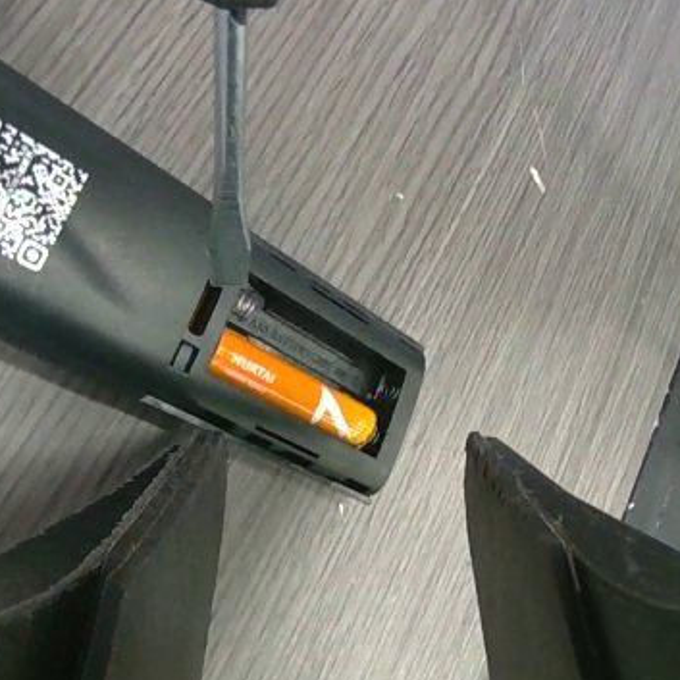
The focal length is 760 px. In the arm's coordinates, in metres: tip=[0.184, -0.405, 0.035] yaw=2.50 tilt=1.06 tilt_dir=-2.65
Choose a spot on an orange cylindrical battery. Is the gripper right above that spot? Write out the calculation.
Orange cylindrical battery: at (239, 363)
Spot straight below the gripper: (316, 445)
Error right in the picture ≈ -0.018 m
Error up in the picture ≈ 0.016 m
Picture right, in the arm's axes = (cos(yaw), sin(yaw)) = (cos(2.50), sin(2.50)) = (-0.801, 0.598)
Picture up, in the arm's axes = (-sin(yaw), cos(yaw)) = (-0.598, -0.801)
Move = error right × picture right + error up × picture up = -0.018 × (-0.801, 0.598) + 0.016 × (-0.598, -0.801) = (0.005, -0.024) m
New position = tip + move = (0.184, -0.405) + (0.005, -0.024) = (0.189, -0.429) m
Distance to move = √(0.005² + (-0.024)²) = 0.025 m
Lined up (within 0.02 m)? 0.025 ≥ 0.02, so no
